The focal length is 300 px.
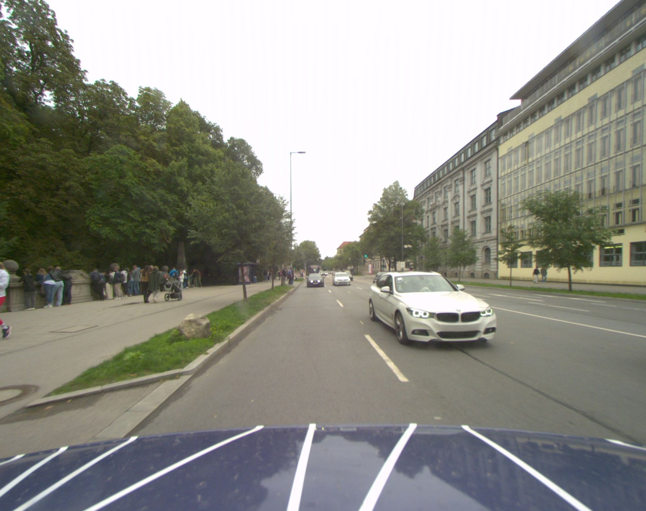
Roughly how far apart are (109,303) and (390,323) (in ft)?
47.5

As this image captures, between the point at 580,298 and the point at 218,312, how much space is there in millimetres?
18702

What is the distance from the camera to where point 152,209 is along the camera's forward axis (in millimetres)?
22067

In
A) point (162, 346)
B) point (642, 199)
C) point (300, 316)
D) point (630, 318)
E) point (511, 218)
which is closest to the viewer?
point (630, 318)

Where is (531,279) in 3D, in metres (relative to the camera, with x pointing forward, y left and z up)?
(35.60, -24.33, -2.94)

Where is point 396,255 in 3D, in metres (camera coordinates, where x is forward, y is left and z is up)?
(59.35, -14.37, -0.05)

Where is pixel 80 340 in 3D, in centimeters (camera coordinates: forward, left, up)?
(666, 570, -200)

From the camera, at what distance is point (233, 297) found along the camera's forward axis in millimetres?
16813

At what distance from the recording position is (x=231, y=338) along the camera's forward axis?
6917 mm

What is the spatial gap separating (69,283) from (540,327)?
17.7m

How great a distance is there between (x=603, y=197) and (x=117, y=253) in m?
41.6

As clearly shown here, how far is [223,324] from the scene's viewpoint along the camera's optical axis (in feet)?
27.7

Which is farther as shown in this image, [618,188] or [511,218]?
[511,218]

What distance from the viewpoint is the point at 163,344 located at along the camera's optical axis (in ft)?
20.8

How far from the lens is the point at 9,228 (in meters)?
18.2

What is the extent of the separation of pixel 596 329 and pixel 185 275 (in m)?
24.7

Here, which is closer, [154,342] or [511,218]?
[154,342]

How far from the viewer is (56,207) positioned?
19.7 metres

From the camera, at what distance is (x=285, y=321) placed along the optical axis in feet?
32.5

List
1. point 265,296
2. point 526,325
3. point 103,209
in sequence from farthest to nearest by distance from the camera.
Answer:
point 103,209 → point 265,296 → point 526,325

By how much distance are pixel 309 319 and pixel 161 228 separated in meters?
16.4

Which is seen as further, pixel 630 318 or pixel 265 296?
pixel 265 296

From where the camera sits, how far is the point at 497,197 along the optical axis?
141 ft
